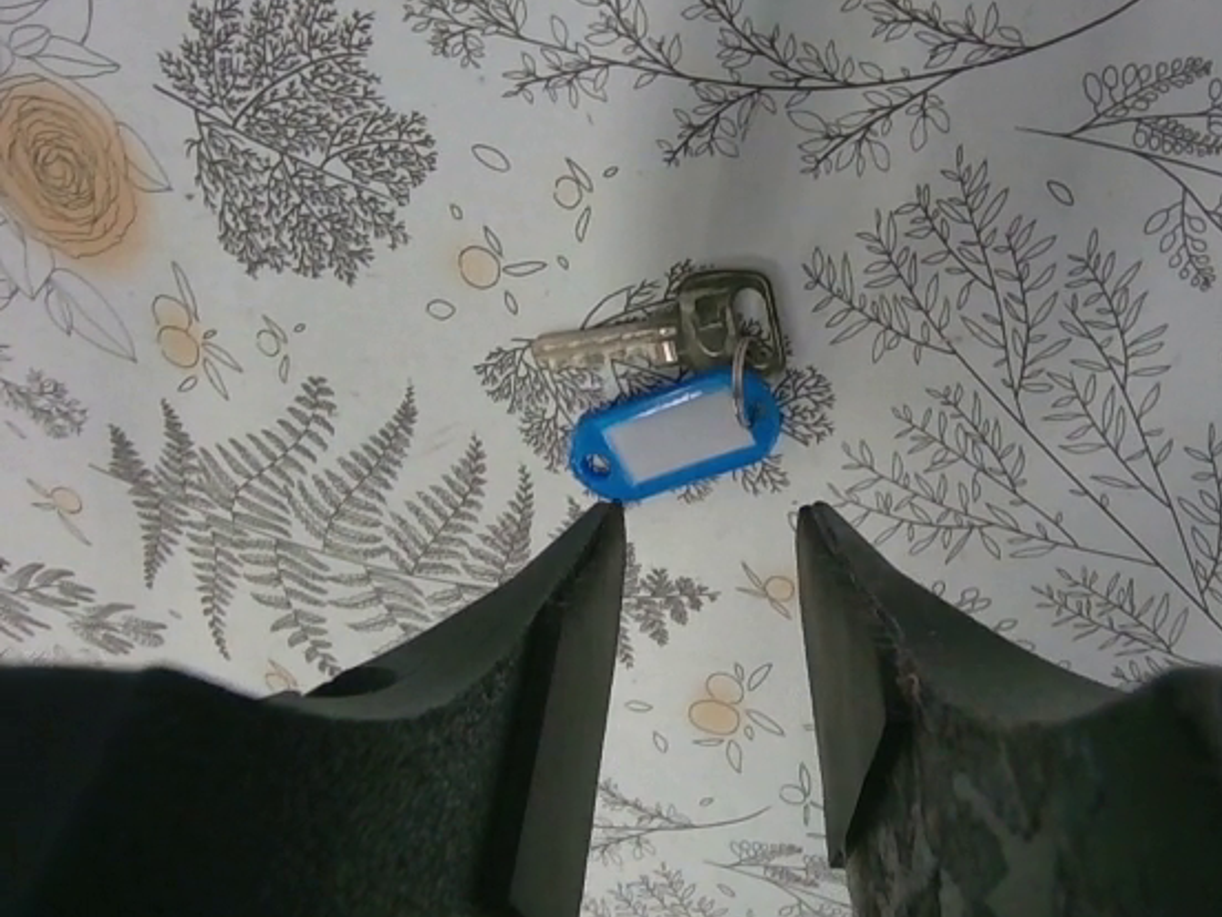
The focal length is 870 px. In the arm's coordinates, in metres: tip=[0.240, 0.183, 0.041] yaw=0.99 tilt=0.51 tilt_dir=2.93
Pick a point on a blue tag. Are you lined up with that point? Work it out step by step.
Blue tag: at (676, 435)
Going straight down, the gripper lands at: (745, 439)
Offset right in the image: about -0.015 m
Offset up in the image: about 0.000 m
Image right, in the arm's axes = (cos(yaw), sin(yaw)) = (cos(0.99), sin(0.99)) = (0.549, 0.836)
Image up, in the arm's axes = (-sin(yaw), cos(yaw)) = (-0.836, 0.549)
Move = offset right * image right + offset up * image up = -0.015 * (0.549, 0.836) + 0.000 * (-0.836, 0.549) = (-0.008, -0.013) m
Goal = tip + move = (0.240, 0.183) + (-0.008, -0.013) = (0.232, 0.170) m
Distance to move = sqrt((-0.008)^2 + (-0.013)^2) = 0.015 m
Lined up (within 0.02 m)? 0.015 < 0.02, so yes
